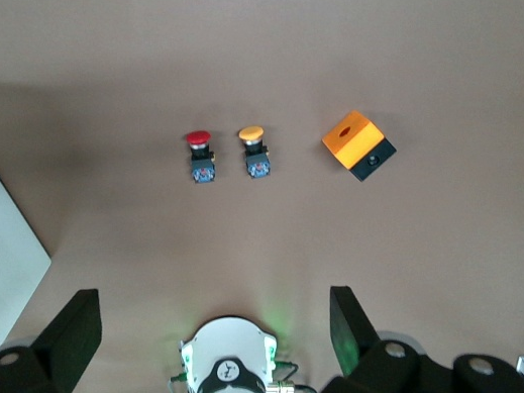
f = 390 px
[request] The yellow-capped button seen at (250, 134): lateral and vertical shift needed to align the TCP (centimeters)? Use a full sentence.
[reply] Aligning the claw with the yellow-capped button seen at (250, 134) in the tool frame takes 3.1 cm to the right and 3.5 cm up.
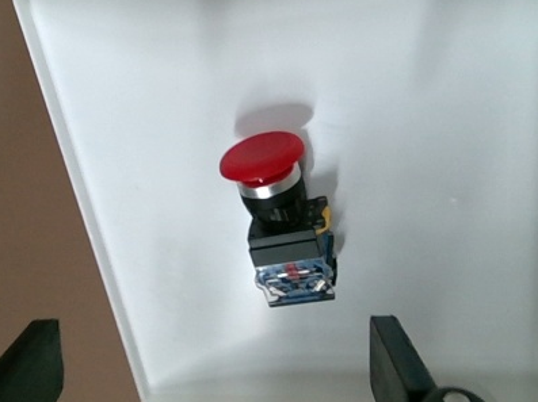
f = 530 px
[request] The red-capped button seen at (266, 157): lateral and vertical shift needed to align the TCP (centimeters)? Use a full sentence.
[reply] Aligning the claw with the red-capped button seen at (266, 157) in the tool frame takes 1.9 cm to the right and 4.3 cm up.
